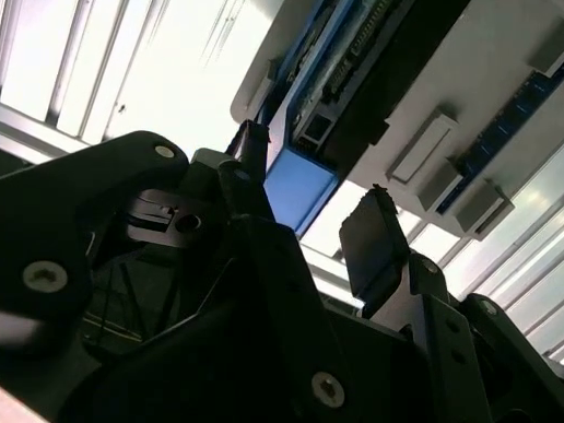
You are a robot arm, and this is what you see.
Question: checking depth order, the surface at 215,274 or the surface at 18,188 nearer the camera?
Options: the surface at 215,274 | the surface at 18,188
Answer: the surface at 18,188

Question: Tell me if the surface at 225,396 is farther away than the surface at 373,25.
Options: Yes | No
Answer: No

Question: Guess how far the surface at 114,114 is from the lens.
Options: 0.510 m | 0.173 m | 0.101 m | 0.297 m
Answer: 0.297 m

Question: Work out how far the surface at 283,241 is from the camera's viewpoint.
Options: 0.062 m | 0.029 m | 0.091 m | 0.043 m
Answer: 0.091 m

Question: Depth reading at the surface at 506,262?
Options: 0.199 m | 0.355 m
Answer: 0.355 m

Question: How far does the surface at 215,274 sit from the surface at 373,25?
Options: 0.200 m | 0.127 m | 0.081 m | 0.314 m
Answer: 0.081 m

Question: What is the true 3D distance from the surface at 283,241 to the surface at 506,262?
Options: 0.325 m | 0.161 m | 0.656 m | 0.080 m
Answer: 0.325 m

